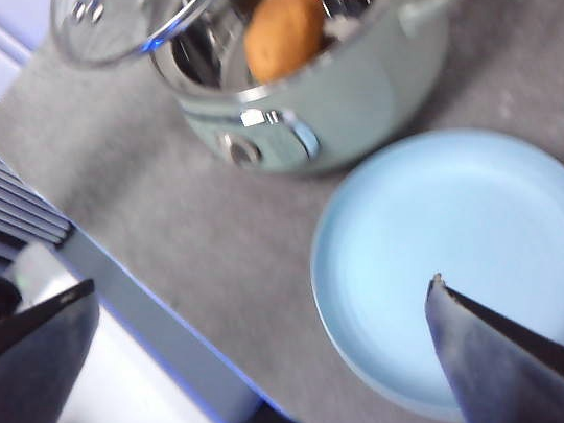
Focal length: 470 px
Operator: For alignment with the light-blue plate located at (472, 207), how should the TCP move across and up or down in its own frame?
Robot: 0.159 metres right; 0.062 metres down
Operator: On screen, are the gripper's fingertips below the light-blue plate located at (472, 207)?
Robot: yes
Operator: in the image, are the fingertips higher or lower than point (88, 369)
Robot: higher
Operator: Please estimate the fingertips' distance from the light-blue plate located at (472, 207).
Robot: 0.278 metres
